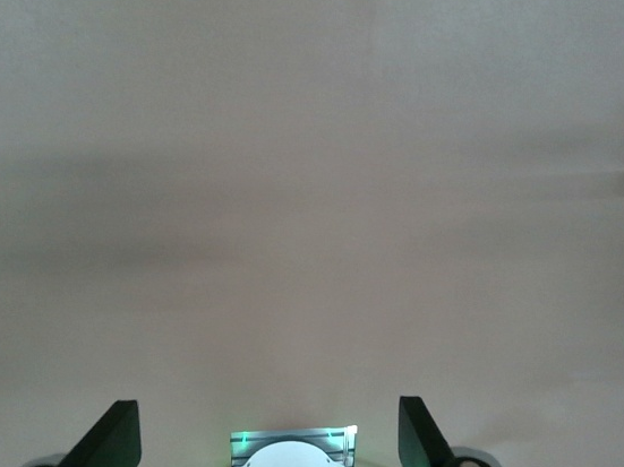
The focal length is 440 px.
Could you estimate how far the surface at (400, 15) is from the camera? Roughly 0.481 m
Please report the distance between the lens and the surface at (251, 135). Roughly 0.509 m
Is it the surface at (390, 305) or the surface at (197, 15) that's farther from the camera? The surface at (390, 305)
